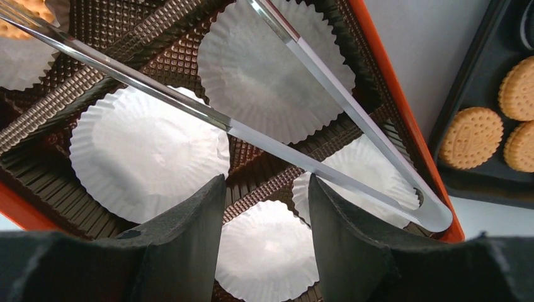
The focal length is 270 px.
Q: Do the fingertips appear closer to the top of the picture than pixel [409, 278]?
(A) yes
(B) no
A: A
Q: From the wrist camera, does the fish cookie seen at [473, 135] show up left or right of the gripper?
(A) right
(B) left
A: A
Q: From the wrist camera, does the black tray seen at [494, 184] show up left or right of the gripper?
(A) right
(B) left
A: A
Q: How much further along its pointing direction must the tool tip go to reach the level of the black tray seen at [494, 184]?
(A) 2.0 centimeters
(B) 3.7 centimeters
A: B
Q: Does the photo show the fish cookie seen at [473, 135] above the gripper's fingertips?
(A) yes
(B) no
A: A
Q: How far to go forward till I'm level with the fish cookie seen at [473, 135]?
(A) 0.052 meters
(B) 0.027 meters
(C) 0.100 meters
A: A
